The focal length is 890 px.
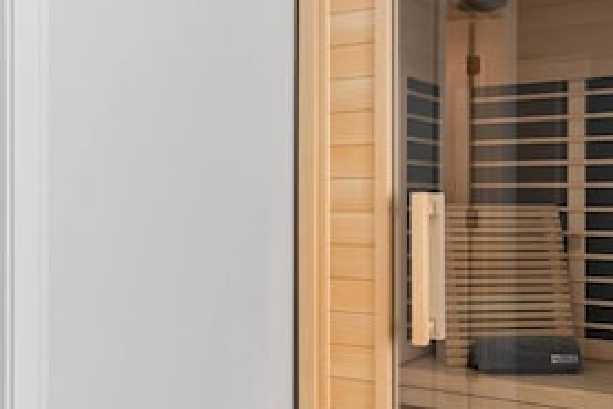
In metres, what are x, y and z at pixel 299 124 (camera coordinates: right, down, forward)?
(-0.02, -0.23, 2.60)

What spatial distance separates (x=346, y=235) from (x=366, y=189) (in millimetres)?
145

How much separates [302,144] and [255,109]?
0.20m

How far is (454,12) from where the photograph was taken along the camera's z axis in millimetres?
2360

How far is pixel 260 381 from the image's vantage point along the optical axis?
8.13 ft

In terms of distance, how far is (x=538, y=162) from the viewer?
2.25 meters

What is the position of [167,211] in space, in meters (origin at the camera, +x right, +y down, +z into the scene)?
(-0.34, 0.02, 2.13)

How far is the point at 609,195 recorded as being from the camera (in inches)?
85.5

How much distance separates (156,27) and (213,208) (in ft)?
1.61

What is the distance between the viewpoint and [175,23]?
7.09 feet

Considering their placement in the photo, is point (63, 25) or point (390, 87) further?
point (390, 87)

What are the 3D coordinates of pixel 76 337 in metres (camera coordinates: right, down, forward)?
(-0.49, 0.28, 1.85)

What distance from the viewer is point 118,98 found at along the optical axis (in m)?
1.97

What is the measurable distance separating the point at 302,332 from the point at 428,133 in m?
0.68

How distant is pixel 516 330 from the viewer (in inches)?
90.6

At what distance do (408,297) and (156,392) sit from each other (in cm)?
74

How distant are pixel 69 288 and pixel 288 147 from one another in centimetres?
96

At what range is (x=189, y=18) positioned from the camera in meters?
2.21

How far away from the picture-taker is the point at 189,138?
2.20 metres

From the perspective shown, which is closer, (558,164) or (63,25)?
(63,25)

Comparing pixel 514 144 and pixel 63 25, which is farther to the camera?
pixel 514 144
